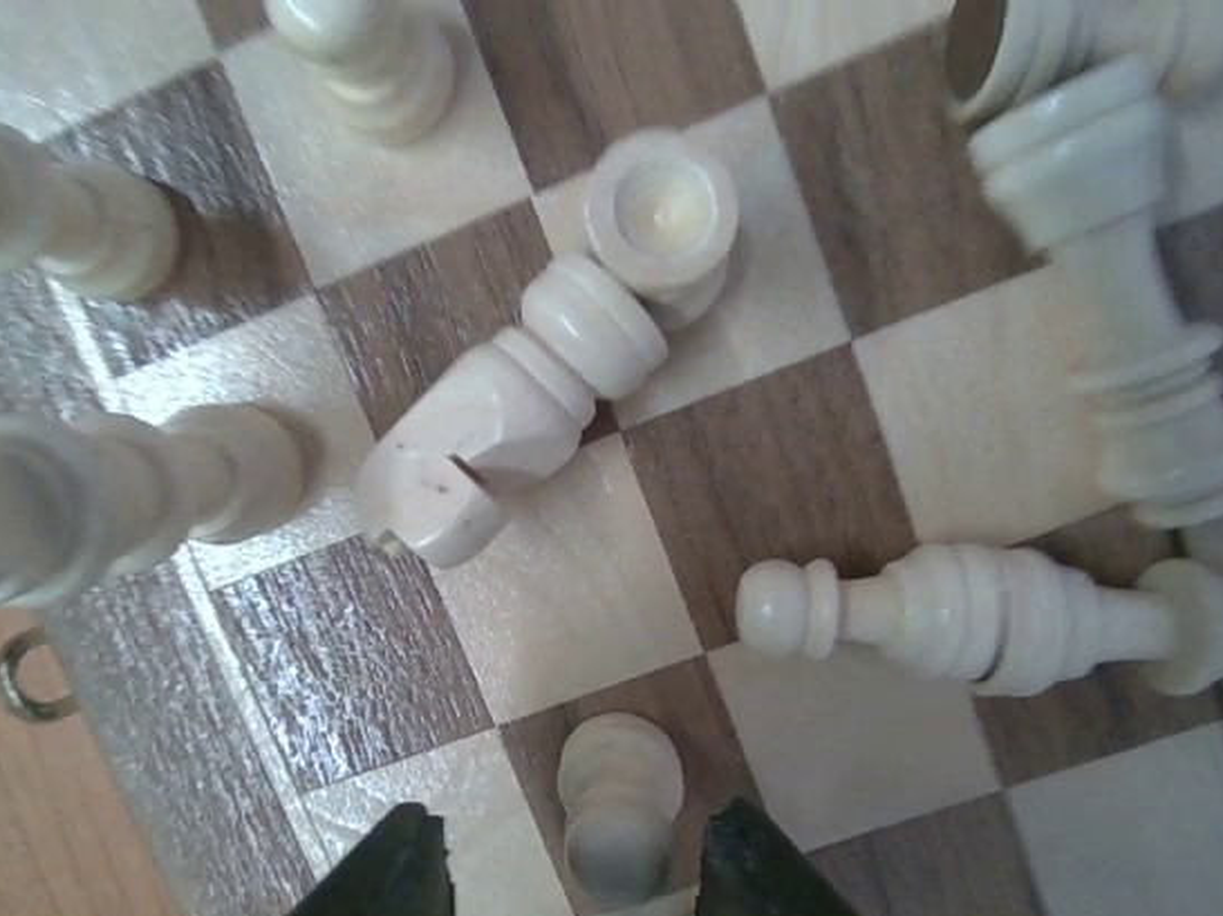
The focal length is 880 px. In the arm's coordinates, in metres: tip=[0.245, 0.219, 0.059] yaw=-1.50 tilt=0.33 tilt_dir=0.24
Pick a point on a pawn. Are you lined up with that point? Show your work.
Pawn: pixel (381, 54)
Spot straight below the gripper: (575, 847)
Gap right in the picture ≈ -0.020 m
Gap up in the picture ≈ 0.083 m
Picture right, in the arm's axes = (cos(yaw), sin(yaw)) = (cos(-1.50), sin(-1.50)) = (0.071, -0.997)
Picture up, in the arm's axes = (-sin(yaw), cos(yaw)) = (0.997, 0.071)
Move = gap right × picture right + gap up × picture up = -0.020 × (0.071, -0.997) + 0.083 × (0.997, 0.071) = (0.081, 0.026) m
Target = tip + move = (0.245, 0.219) + (0.081, 0.026) = (0.326, 0.245) m
Distance to move = √(0.081² + 0.026²) = 0.085 m
Lined up (within 0.02 m)? 0.085 ≥ 0.02, so no
